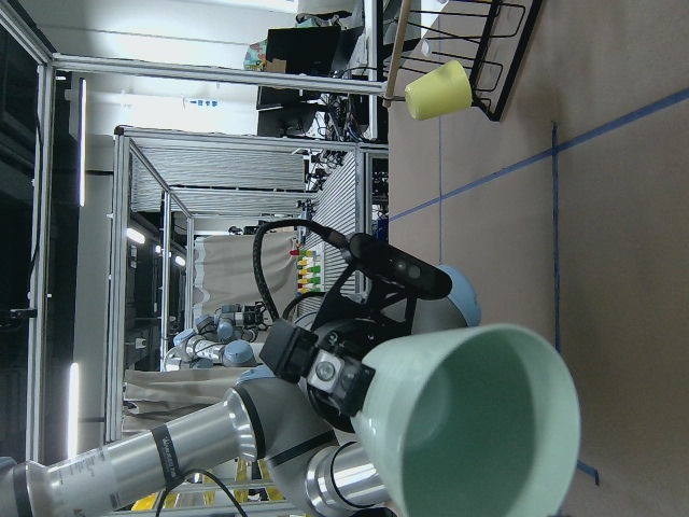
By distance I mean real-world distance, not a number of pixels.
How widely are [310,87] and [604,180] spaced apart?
0.988 meters

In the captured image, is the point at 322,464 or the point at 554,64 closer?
the point at 322,464

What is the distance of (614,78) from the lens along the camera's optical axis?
1.821 feet

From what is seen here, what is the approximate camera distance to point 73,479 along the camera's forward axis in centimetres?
51.3

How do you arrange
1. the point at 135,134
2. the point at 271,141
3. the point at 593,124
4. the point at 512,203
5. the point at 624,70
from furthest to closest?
the point at 271,141 → the point at 135,134 → the point at 512,203 → the point at 593,124 → the point at 624,70

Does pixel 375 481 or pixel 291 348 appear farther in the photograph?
pixel 375 481

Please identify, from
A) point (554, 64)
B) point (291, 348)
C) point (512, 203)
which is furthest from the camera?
point (512, 203)

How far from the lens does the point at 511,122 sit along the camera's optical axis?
77.1 centimetres

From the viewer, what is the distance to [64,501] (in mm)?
499

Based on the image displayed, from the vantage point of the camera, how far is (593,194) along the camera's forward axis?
58.8cm

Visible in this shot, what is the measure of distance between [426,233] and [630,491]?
2.273 feet

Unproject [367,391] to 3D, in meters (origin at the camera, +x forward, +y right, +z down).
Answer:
(0.321, 0.014, 0.087)

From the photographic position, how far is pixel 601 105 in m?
0.576

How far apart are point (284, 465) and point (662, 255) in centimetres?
45.1

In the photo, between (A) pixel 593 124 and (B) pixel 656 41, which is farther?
(A) pixel 593 124

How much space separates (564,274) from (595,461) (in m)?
0.226

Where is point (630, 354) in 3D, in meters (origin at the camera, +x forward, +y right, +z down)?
(0.528, 0.302, 0.104)

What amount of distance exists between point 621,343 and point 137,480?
53.4 centimetres

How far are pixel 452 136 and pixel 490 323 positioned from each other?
1.277 feet

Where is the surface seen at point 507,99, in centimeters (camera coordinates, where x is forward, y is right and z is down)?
(78.7, 25.6, -24.9)

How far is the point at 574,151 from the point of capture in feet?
2.048

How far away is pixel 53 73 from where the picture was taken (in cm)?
129.2

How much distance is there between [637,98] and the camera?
0.521m
